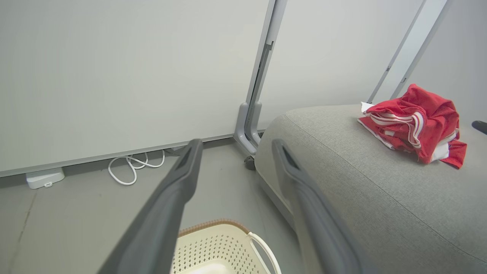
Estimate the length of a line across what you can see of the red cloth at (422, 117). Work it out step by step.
Real span: about 13.3 cm
Edges: (406, 150), (434, 94)
Span in the image = sqrt((434 - 406)^2 + (150 - 94)^2) = 63 px
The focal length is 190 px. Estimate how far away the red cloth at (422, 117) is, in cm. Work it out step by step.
Distance = focal length * real span / span in the image = 190 * 13.3 / 63 = 40.1 cm
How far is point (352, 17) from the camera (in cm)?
83.0
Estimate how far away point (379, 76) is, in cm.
125.7
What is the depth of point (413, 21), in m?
1.060
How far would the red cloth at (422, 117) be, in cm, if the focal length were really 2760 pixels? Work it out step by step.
Distance = focal length * real span / span in the image = 2760 * 13.3 / 63 = 582.7 cm
